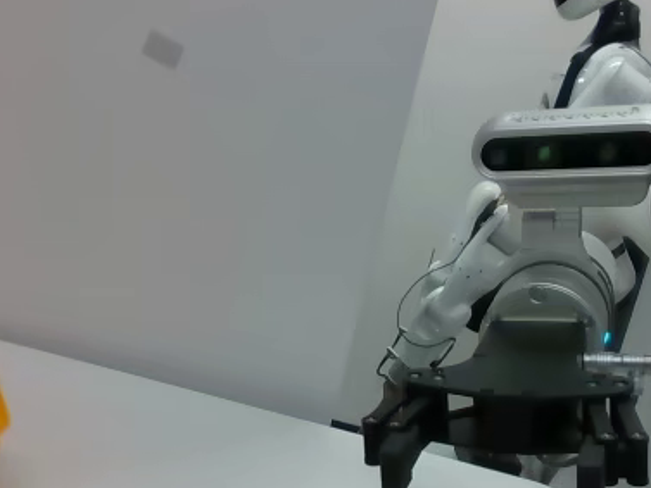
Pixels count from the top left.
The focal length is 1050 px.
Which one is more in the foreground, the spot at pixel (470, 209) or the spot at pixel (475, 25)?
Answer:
spot at pixel (470, 209)
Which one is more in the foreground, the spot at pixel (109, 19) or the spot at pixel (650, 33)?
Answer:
spot at pixel (109, 19)
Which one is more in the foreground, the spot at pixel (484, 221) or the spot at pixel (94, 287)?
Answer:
spot at pixel (94, 287)
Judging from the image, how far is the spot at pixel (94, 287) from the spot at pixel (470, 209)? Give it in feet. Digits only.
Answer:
4.8
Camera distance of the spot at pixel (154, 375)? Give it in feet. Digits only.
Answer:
2.9
